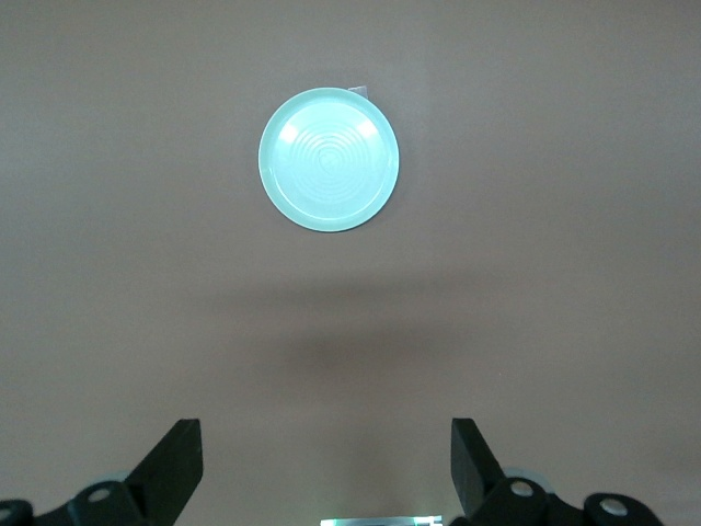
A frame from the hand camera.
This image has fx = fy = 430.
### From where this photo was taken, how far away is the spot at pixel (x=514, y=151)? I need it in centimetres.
56.5 centimetres

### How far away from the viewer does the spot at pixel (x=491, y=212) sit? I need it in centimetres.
58.1 centimetres

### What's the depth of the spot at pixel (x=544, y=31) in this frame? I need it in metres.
0.537 metres

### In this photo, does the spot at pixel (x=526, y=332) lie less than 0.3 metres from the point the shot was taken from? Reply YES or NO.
NO

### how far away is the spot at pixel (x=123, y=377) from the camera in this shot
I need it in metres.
0.630 metres

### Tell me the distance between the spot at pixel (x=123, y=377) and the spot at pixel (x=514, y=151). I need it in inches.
25.5 inches

